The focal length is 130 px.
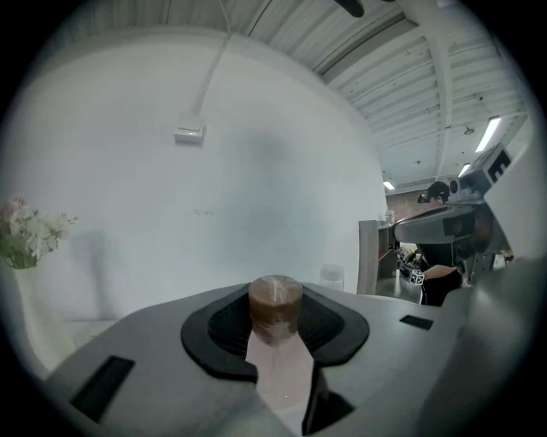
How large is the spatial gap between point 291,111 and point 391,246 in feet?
4.970

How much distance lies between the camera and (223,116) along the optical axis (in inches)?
15.84

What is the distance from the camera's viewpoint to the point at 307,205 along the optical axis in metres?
0.581

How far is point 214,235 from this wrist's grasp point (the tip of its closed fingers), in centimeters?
32.2

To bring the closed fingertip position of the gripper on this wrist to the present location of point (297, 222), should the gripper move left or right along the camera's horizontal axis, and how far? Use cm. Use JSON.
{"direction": "right", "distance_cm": 9.2}

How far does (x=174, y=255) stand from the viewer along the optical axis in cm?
30.6

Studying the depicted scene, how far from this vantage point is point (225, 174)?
399mm

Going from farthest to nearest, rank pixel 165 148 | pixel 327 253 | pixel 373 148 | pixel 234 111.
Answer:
pixel 373 148, pixel 327 253, pixel 234 111, pixel 165 148

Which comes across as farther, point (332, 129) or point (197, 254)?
point (332, 129)

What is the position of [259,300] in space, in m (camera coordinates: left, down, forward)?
(0.010, 0.055, 0.078)

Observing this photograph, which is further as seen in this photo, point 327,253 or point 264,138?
point 327,253

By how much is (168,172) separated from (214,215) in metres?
0.195

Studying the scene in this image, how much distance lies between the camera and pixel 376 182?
1271 mm

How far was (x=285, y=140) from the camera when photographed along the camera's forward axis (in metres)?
0.548

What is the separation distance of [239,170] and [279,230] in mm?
267

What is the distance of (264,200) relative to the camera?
46.7 centimetres

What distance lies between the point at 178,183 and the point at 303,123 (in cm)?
71.4

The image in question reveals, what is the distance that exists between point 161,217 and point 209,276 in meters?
0.223

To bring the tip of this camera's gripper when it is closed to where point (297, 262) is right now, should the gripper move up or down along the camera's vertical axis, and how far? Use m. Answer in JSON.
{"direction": "down", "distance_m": 0.133}

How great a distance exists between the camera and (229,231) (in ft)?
1.293

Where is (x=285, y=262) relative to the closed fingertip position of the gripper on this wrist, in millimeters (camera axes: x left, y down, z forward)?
(-38, 122, 383)

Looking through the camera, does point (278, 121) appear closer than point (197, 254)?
No

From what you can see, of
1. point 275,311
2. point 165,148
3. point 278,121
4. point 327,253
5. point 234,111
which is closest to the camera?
point 275,311

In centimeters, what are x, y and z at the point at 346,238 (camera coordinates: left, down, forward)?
(-45.9, 12.8, 75.2)

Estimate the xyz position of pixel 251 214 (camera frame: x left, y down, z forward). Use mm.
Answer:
(78, -13, 438)

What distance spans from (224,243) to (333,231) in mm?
570

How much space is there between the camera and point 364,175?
1047 mm
